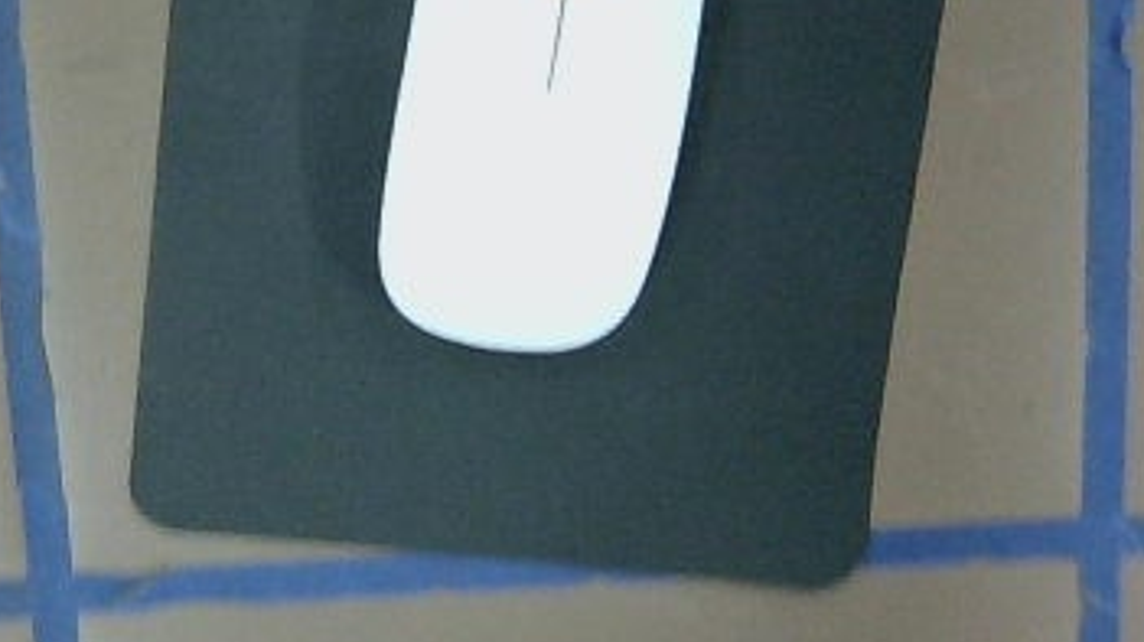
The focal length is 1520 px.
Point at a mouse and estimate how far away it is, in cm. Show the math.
Position in the image: (552, 125)
Endpoints: (404, 57), (686, 107)
Apparent size = √((686 − 404)² + (107 − 57)²) = 286 px
True size ≈ 5.8 cm
Distance from the camera = focal length × true size ÷ apparent size = 1520 × 5.8 ÷ 286 = 30.8 cm
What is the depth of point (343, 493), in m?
0.337
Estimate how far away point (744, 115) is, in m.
0.328
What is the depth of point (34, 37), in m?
0.322
